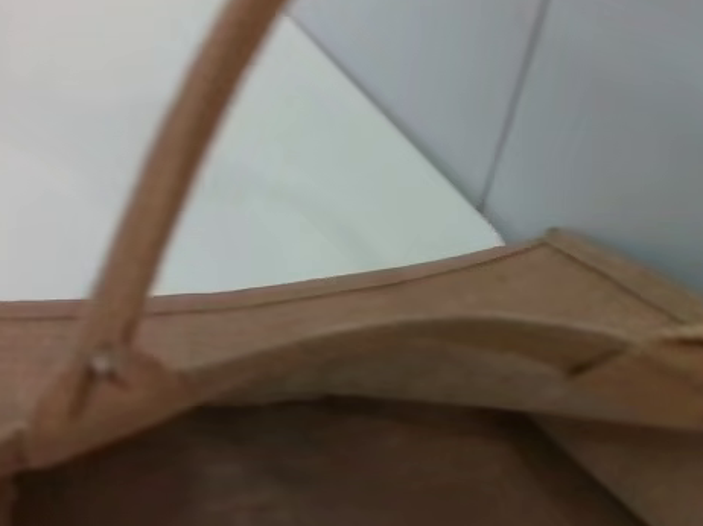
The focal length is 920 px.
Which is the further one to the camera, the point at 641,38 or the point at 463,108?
the point at 463,108

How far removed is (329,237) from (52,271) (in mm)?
150

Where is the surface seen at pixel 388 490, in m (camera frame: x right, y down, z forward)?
(0.015, 0.094, 0.378)

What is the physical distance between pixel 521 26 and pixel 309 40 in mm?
233

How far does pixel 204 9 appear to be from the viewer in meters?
0.694

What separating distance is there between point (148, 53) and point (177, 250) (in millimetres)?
206

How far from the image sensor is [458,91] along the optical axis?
0.545 metres

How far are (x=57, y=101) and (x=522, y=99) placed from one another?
289mm

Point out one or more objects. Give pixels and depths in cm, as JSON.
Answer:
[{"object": "bag", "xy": [270, 420], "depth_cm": 39.8}]

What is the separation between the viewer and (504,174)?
53.0cm

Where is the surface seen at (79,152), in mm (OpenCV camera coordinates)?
(-161, -66, 544)

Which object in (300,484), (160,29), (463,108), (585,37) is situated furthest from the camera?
(160,29)

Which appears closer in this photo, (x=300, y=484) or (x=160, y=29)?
(x=300, y=484)

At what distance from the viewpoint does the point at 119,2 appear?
68.5 centimetres

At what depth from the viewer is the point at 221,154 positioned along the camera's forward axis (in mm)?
561

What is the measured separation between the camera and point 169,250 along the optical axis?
490 mm

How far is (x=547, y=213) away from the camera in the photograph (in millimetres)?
509

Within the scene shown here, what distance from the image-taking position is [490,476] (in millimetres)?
391
